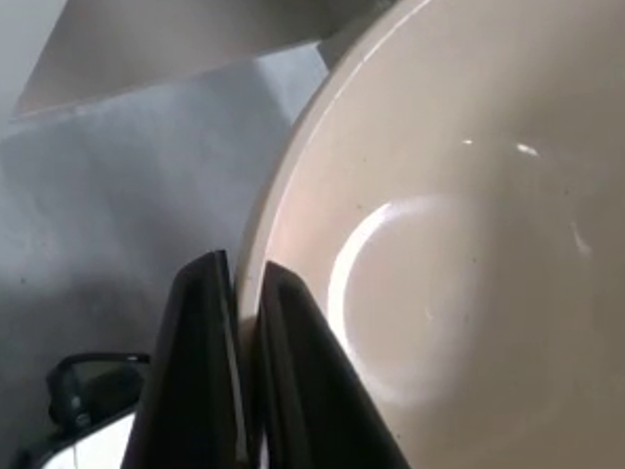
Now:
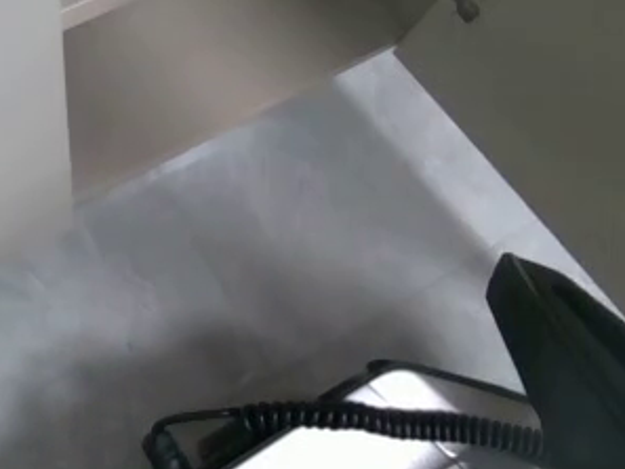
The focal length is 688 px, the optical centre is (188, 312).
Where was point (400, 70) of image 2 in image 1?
[317, 64]
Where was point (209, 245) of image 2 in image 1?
[114, 194]
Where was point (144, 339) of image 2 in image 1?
[37, 277]
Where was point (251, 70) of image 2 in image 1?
[193, 33]
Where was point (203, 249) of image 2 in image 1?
[107, 197]
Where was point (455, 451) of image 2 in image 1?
hidden
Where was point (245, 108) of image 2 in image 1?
[182, 68]
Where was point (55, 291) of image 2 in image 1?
out of view
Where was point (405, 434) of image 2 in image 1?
hidden
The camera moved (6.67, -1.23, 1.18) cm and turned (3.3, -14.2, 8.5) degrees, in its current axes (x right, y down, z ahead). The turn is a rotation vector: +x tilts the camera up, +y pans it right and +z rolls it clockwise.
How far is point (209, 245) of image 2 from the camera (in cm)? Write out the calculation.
Match in image 1: (114, 194)
Lens distortion: small
Without the rotation = (114, 194) rotated by (-3.3, 14.2, -8.5) degrees = (271, 234)
Parallax in x = 271 - 209 = 62 px
Pixels from centre = 271 - 188 = 83 px
Depth = (focal length * move right - pixels from centre * move ahead) / parallax = (688 * 6.67 - 83 * 1.18) / 62 = (4588.96 - 97.94) / 62 = 4491.02 / 62 = 72.4 cm
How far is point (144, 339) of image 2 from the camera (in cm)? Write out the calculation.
Match in image 1: (37, 277)
Lens distortion: small
Without the rotation = (37, 277) rotated by (-3.3, 14.2, -8.5) degrees = (209, 327)
Parallax in x = 209 - 144 = 65 px
Pixels from centre = 209 - 188 = 21 px
Depth = (focal length * move right - pixels from centre * move ahead) / parallax = (688 * 6.67 - 21 * 1.18) / 65 = (4588.96 - 24.78) / 65 = 4564.18 / 65 = 70.2 cm
